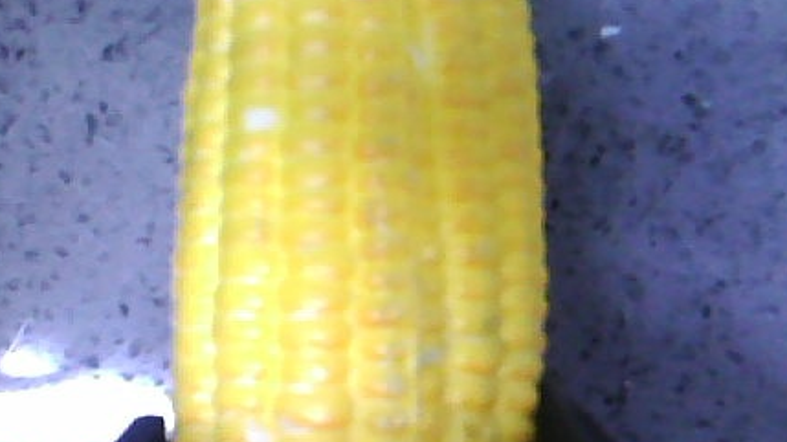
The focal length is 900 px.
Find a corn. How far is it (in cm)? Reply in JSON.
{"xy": [362, 277], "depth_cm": 9.6}
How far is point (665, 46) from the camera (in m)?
0.151
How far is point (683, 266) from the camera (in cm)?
14.9
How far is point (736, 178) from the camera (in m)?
0.150
